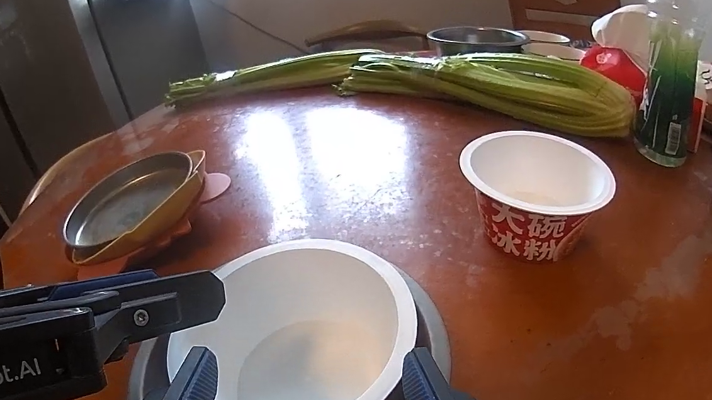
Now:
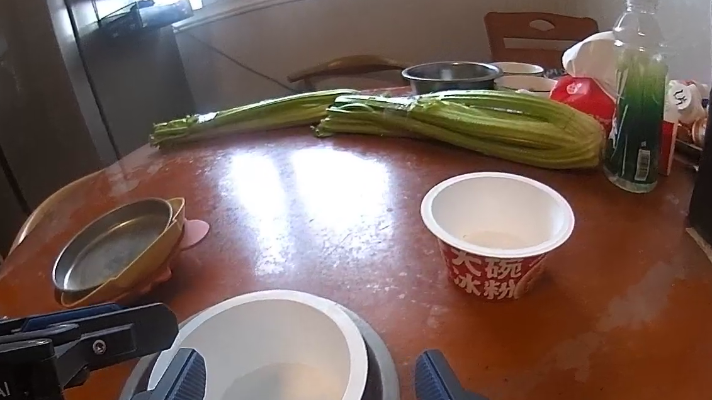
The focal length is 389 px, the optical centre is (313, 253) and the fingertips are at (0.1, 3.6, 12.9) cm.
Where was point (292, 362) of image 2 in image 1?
[328, 319]
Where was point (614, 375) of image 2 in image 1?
[654, 346]
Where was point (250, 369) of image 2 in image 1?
[280, 326]
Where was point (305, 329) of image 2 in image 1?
[343, 281]
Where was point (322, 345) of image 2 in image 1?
[362, 300]
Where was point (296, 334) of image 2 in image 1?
[333, 288]
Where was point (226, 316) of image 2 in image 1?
[256, 266]
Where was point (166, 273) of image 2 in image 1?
[185, 226]
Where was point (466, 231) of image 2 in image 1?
[506, 188]
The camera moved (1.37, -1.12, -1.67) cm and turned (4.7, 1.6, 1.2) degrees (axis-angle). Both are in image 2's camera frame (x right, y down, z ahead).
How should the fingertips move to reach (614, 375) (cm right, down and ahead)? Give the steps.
Same point in image 1: (654, 346)
Lens distortion: too large to triangulate
Depth ≈ 17.4 cm
Right of the camera ≈ 18.2 cm
Down from the camera ≈ 7.4 cm
From the fingertips = (right, down, depth) - fingertips = (18.2, 7.4, 17.4) - (0.1, 3.6, 12.9) = (18.1, 3.8, 4.5) cm
Between the fingers? no
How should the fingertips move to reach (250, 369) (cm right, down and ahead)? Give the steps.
Same point in image 1: (280, 326)
Lens distortion: too large to triangulate
Depth ≈ 22.4 cm
Right of the camera ≈ -3.8 cm
Down from the camera ≈ 7.0 cm
From the fingertips = (right, down, depth) - fingertips = (-3.8, 7.0, 22.4) - (0.1, 3.6, 12.9) = (-3.9, 3.4, 9.5) cm
Between the fingers? no
